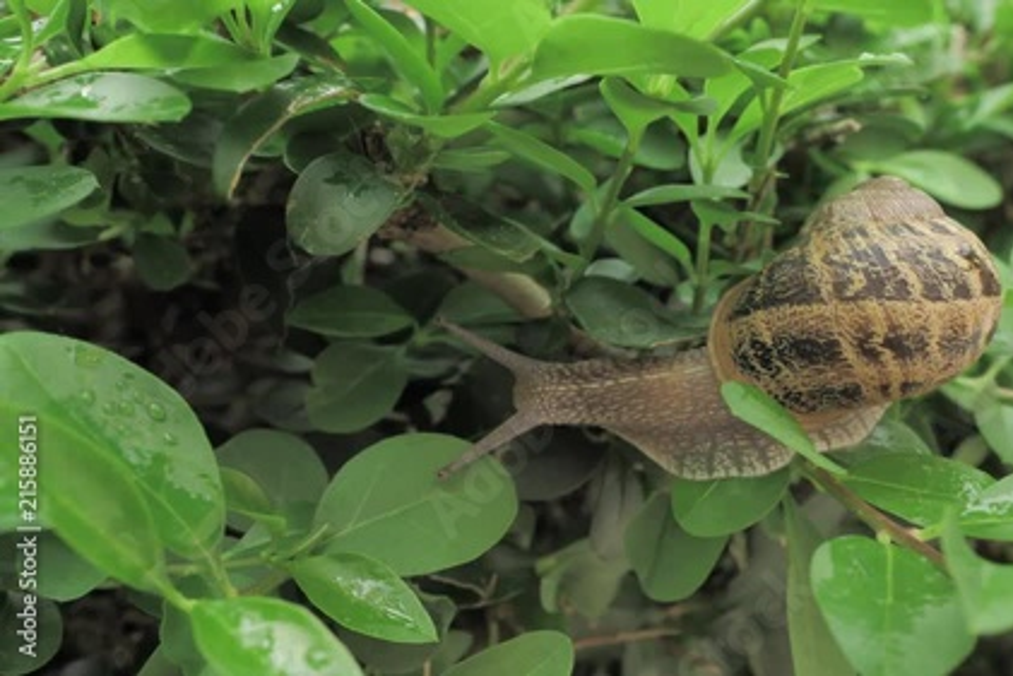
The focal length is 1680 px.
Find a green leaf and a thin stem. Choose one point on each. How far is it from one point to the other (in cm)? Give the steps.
Green leaf: pixel (417, 503), depth ~ 18.3 cm
Thin stem: pixel (872, 516), depth ~ 18.2 cm
Difference in the image plane ~ 4.9 cm
Depth difference = 18.3 - 18.2 = 0.1 cm
Straight-line distance = sqrt(difference in the image plane**2 + depth difference**2) = sqrt(4.9**2 + 0.1**2) = 4.9 cm
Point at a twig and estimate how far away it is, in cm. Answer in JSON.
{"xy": [494, 282], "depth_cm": 21.5}
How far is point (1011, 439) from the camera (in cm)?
21.8
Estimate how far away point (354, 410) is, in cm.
20.9
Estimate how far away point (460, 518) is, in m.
0.183
